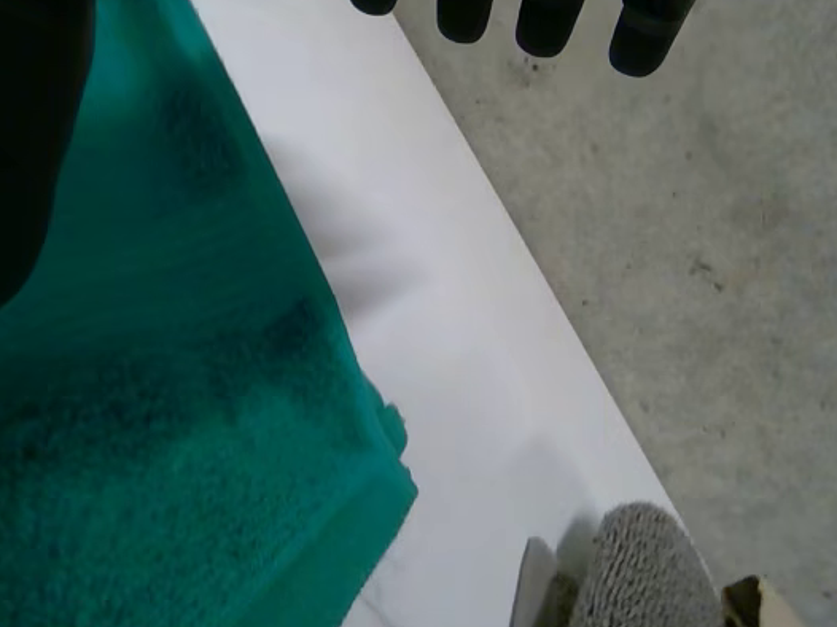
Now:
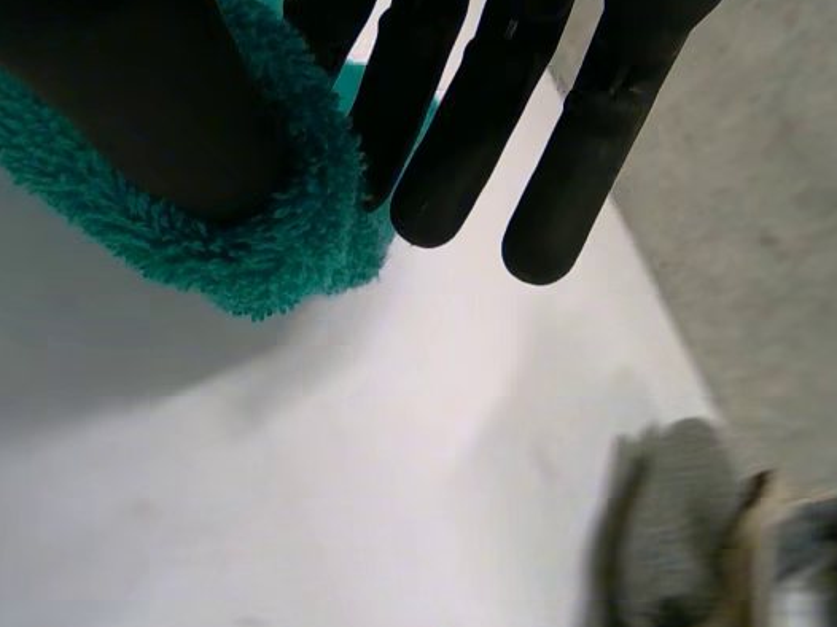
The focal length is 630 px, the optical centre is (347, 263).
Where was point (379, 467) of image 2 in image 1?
out of view
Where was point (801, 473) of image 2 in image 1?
[771, 560]
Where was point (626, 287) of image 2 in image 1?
[535, 329]
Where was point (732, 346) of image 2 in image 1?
[672, 400]
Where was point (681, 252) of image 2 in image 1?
[601, 287]
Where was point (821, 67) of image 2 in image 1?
[738, 55]
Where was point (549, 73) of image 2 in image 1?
[432, 83]
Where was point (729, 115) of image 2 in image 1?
[640, 118]
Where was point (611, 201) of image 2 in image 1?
[515, 230]
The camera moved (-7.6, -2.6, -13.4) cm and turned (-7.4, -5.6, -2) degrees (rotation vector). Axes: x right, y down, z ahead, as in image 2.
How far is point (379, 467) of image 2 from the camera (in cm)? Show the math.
Same point in image 1: out of view, so can't triangulate
Estimated depth: about 23.0 cm
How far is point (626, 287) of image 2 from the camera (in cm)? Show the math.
Same point in image 1: (535, 329)
Lens distortion: small
With the camera's turn undone = (535, 329) rotated by (7.4, 5.6, 2) degrees = (602, 256)
Parallax in y = 256 - 287 = -31 px
Pixels from centre = 256 - 263 = -7 px
Depth = (focal length * move down - pixels from centre * move ahead) / parallax = (630 * (-2.6) - (-7) * (-13.4)) / (-31) = (-1638 - 93.8) / (-31) = -1731.8 / (-31) = 55.9 cm
